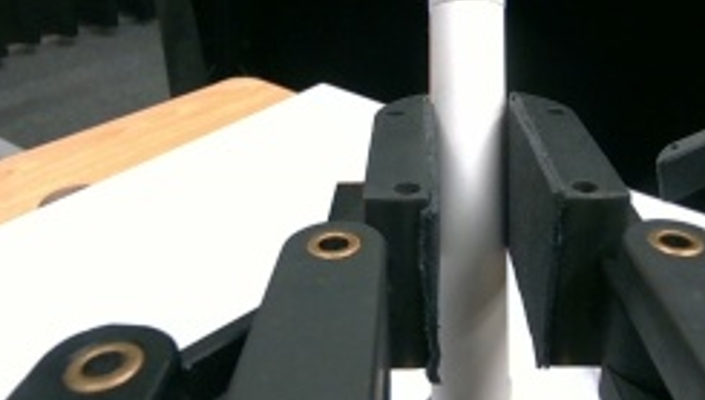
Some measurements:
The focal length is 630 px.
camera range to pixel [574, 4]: 28.6in.
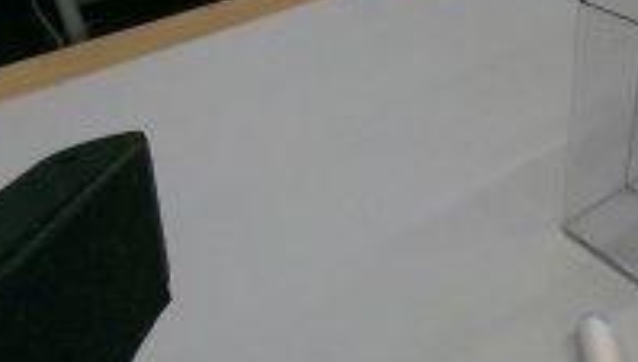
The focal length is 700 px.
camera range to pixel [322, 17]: 19.3in.
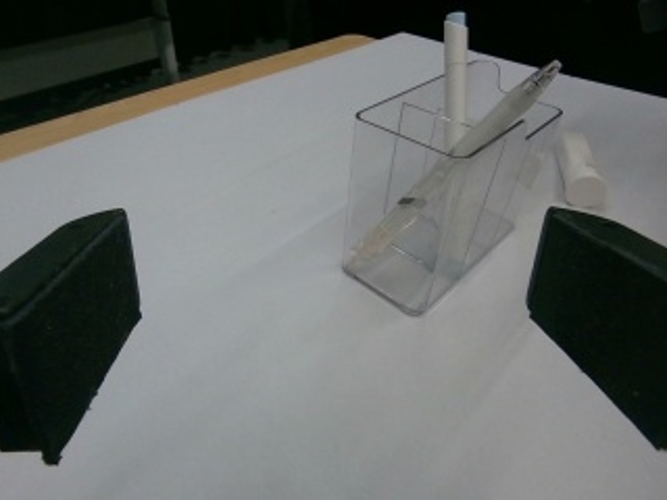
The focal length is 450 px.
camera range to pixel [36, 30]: 65.3in.
